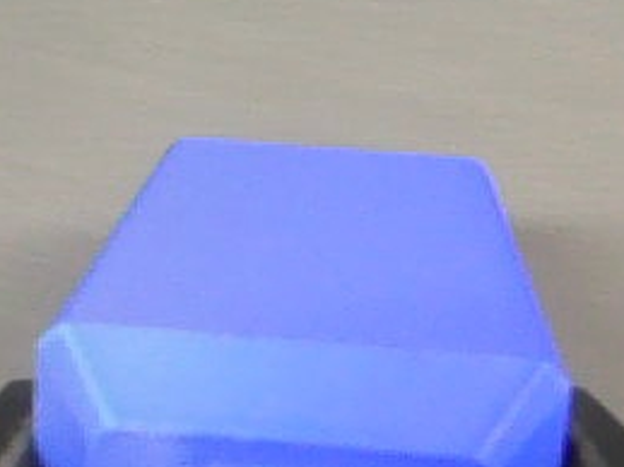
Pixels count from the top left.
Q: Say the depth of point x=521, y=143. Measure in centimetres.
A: Its depth is about 23.2 centimetres.
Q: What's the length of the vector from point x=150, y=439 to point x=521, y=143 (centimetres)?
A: Straight line: 14.8 centimetres.
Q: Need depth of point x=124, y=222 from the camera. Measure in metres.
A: The camera is 0.137 metres from point x=124, y=222.
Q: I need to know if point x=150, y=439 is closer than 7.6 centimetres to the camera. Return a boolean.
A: false
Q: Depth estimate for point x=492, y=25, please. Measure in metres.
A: Roughly 0.230 metres.
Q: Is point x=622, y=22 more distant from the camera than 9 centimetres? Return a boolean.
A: true
